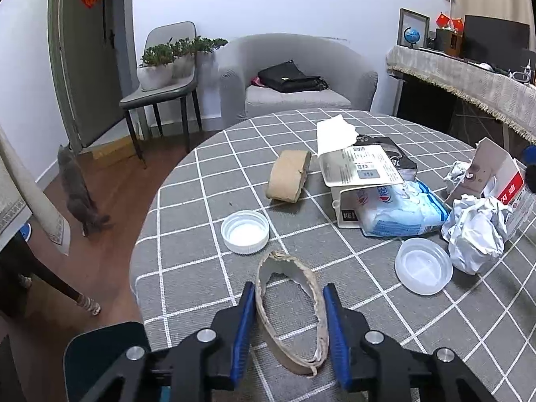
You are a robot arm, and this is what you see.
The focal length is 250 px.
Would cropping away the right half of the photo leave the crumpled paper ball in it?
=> No
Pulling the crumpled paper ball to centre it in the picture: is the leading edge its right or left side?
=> Left
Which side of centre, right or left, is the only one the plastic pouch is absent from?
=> Left
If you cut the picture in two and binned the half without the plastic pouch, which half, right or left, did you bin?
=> Left
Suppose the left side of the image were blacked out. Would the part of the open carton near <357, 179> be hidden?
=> No
